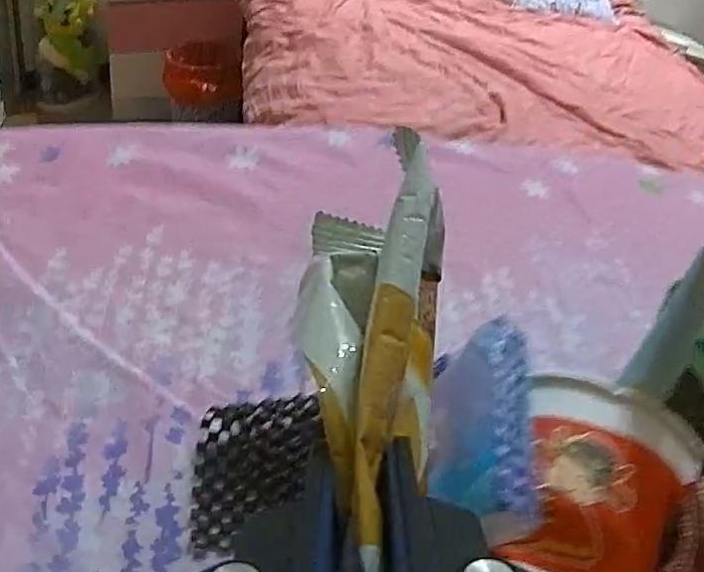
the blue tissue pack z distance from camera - 7 inches.
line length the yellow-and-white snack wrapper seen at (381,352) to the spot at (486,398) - 3 inches.
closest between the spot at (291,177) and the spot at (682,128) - The spot at (291,177).
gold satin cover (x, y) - No gold satin cover in this image.
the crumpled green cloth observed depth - Can't see any crumpled green cloth.
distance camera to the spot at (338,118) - 41 inches.
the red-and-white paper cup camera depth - 7 inches.
